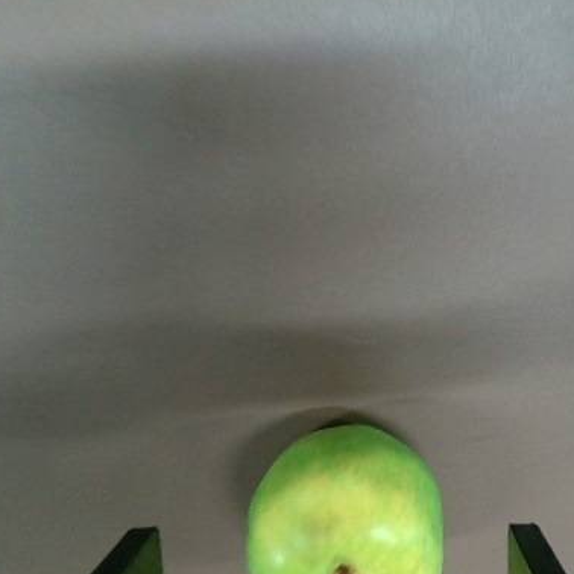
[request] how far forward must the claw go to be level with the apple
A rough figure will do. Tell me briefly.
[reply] About 5 centimeters.
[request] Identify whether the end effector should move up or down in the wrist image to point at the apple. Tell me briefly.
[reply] Go down.
